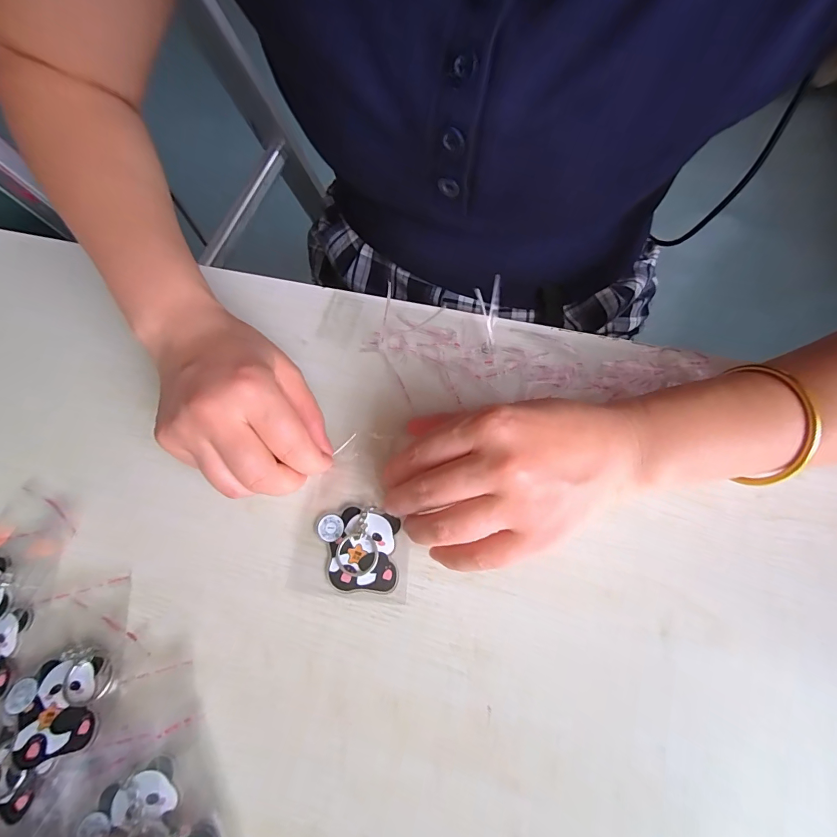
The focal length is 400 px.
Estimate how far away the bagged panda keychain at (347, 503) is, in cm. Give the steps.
Edge pixels: (358, 432), (357, 600)
Physical span: about 10.4 cm
Span in pixels = sqrt((358 - 357)^2 + (600 - 432)^2) = 168 px
Distance from the camera = focal length * physical span / span in pixels = 400 * 10.4 / 168 = 24.8 cm
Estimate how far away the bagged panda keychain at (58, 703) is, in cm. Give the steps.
Edge pixels: (66, 651), (66, 755)
Physical span: about 5.5 cm
Span in pixels = 755 - 651 = 104 px
Distance from the camera = focal length * physical span / span in pixels = 400 * 5.5 / 104 = 21.2 cm
